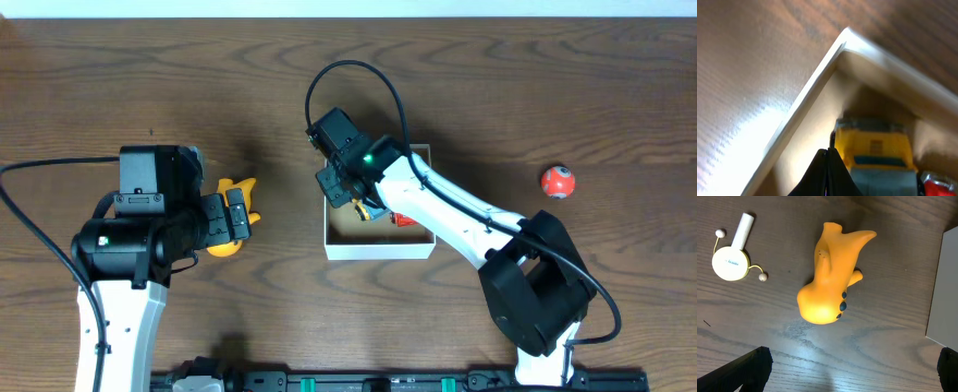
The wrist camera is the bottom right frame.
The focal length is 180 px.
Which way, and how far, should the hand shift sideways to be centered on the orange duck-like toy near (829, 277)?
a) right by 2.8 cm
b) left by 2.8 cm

b) left by 2.8 cm

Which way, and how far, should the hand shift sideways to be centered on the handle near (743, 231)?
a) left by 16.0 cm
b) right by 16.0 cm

a) left by 16.0 cm

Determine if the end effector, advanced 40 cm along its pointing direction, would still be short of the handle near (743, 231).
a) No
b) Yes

a) No

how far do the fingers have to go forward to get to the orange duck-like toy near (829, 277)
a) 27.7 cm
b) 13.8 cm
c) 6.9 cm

b) 13.8 cm

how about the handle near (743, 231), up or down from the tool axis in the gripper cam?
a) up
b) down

a) up

